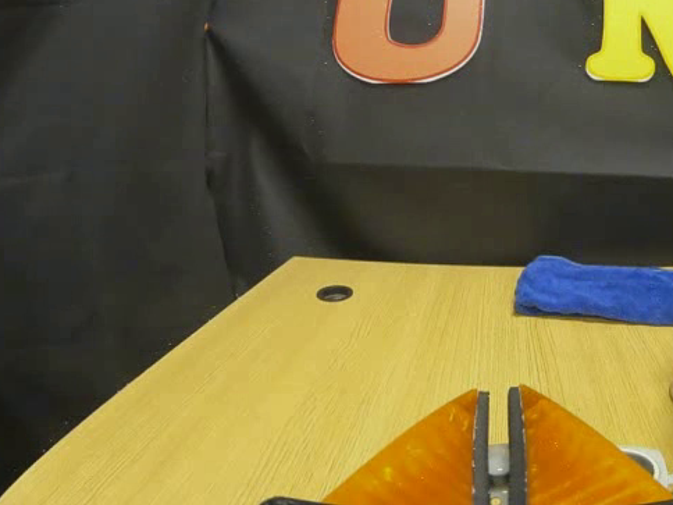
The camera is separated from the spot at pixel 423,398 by 38.5 centimetres.
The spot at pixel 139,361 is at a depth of 80.4 centimetres.
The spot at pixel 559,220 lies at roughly 58.8 centimetres from the camera.
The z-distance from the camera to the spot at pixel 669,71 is 44.8 centimetres.
